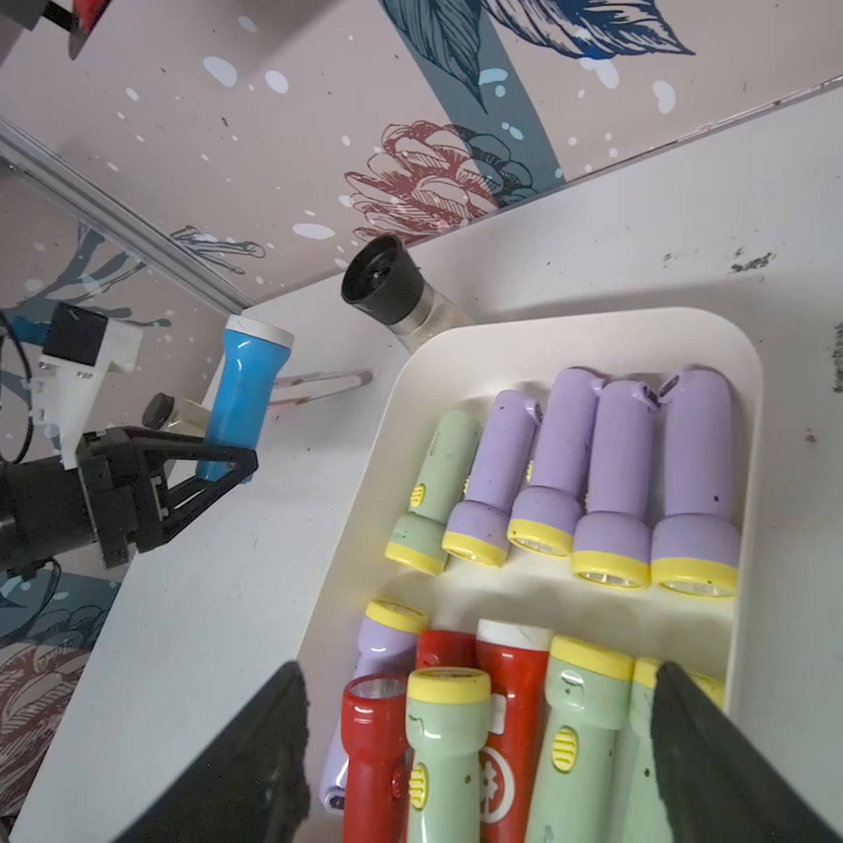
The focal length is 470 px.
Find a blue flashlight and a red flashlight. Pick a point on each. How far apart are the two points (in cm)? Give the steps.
Blue flashlight: pixel (260, 343), depth ≈ 35.1 cm
Red flashlight: pixel (377, 695), depth ≈ 29.0 cm
Gap across the image ≈ 23.2 cm
Depth gap = 35.1 - 29.0 = 6.1 cm
Straight-line distance = √(gap across the image² + depth gap²) = √(23.2² + 6.1²) = 24.0 cm
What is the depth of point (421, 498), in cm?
36.1
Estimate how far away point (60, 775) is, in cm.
54.6
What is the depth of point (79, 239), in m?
0.691
